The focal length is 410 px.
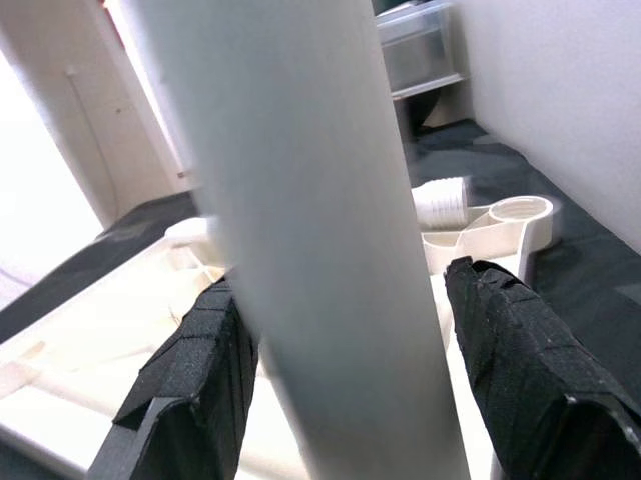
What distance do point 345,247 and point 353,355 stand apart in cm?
2.2

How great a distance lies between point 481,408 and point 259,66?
0.08 m

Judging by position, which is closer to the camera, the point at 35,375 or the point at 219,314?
the point at 219,314

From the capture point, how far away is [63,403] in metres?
0.32

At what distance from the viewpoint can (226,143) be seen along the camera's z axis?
68 millimetres

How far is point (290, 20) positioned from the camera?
6.4 centimetres

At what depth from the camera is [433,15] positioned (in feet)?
2.55

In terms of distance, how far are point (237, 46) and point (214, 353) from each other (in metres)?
0.05

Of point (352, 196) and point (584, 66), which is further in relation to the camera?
point (584, 66)

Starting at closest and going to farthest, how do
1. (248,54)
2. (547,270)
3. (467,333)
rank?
(248,54) → (467,333) → (547,270)

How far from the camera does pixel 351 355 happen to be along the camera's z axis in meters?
0.08

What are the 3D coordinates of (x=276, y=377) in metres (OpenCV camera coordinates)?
(-0.009, 0.030, 0.084)

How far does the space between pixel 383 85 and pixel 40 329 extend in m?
0.52

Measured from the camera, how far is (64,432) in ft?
0.94

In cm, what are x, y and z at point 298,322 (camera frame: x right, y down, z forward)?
(-0.4, 1.6, 7.6)

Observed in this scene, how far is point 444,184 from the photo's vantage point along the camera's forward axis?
0.38m

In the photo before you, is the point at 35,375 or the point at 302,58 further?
the point at 35,375

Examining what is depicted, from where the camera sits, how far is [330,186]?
70 millimetres

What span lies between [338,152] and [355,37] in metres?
0.02

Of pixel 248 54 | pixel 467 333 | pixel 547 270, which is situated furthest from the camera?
pixel 547 270

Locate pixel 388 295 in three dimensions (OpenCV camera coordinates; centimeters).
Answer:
(1.3, 1.2, 7.9)

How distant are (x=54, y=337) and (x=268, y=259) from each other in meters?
0.46

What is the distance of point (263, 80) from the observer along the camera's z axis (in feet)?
0.21
